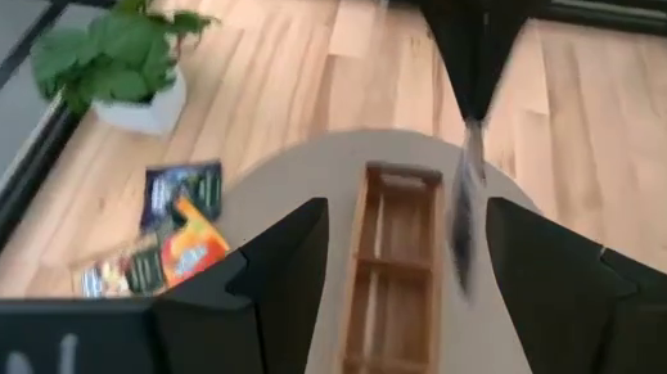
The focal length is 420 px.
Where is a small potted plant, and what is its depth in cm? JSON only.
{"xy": [104, 64], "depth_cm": 34.6}
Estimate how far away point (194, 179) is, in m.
0.420
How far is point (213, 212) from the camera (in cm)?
40.6
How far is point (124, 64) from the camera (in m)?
0.348
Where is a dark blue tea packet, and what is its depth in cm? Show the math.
Pixel: (193, 180)
Edge pixels: (144, 200), (222, 192)
Apparent span = √((222 − 144)² + (200 − 192)²) = 78 px
Actual span ≈ 7.5 cm
Distance = focal length × actual span / apparent span = 420 × 7.5 / 78 = 40.4 cm
